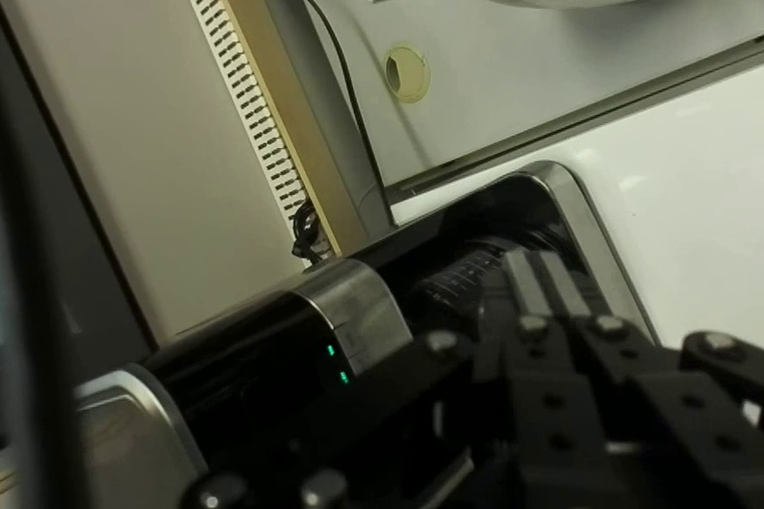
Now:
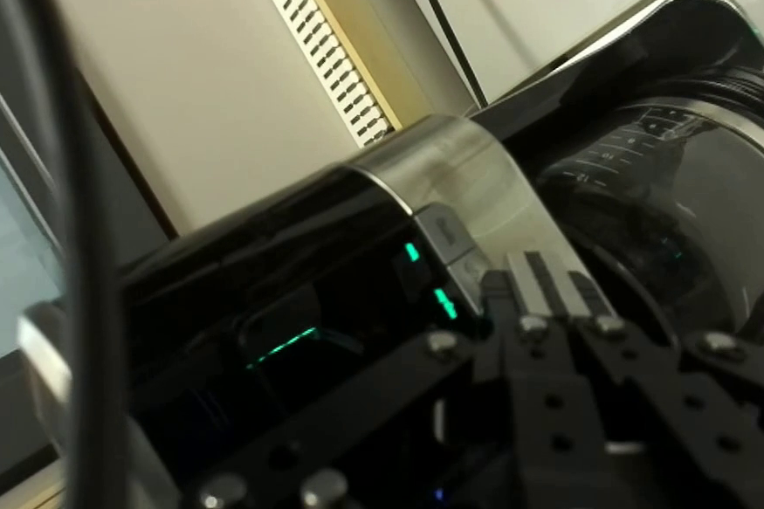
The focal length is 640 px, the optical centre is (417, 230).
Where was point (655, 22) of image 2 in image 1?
[500, 186]
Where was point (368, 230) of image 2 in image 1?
[299, 339]
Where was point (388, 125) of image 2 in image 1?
[306, 196]
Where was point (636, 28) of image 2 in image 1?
[489, 186]
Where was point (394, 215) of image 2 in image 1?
[320, 326]
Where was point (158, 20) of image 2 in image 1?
[124, 87]
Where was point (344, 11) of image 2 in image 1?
[282, 100]
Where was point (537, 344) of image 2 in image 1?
on the gripper
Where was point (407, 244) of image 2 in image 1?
[328, 345]
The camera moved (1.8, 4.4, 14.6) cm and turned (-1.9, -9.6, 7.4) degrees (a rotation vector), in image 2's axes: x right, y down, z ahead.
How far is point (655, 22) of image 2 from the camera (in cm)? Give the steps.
Match in image 1: (500, 186)
Lens distortion: small
With the camera's turn undone = (500, 186) rotated by (1.9, 9.6, -7.4) degrees = (605, 145)
Disparity in y = 145 − 22 = 123 px
Pixels from centre = 145 − 230 = -85 px
Depth = (focal length × move down − pixels from centre × move ahead) / disparity = (640 × 4.4 − (-85) × 14.6) / 123 = (2816 − (-1241)) / 123 = 4057 / 123 = 33.0 cm
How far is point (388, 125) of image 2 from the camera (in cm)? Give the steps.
Match in image 1: (306, 196)
Lens distortion: small
With the camera's turn undone = (306, 196) rotated by (1.9, 9.6, -7.4) degrees = (409, 183)
Disparity in y = 183 − 125 = 58 px
Pixels from centre = 183 − 230 = -47 px
Depth = (focal length × move down − pixels from centre × move ahead) / disparity = (640 × 4.4 − (-47) × 14.6) / 58 = (2816 − (-686.2)) / 58 = 3502.2 / 58 = 60.4 cm
